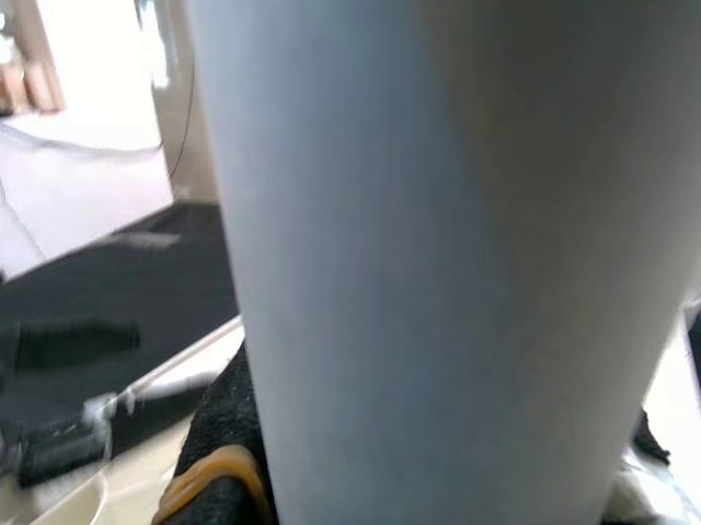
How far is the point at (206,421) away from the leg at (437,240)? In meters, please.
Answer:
0.044 meters
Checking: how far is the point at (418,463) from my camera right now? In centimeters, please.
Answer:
5.5 centimeters
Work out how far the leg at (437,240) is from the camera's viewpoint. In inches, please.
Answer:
1.7 inches
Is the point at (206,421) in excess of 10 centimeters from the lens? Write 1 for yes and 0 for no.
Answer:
0
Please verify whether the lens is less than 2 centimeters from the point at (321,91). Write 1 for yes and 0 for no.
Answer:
0
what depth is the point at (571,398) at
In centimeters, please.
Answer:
5.3 centimeters
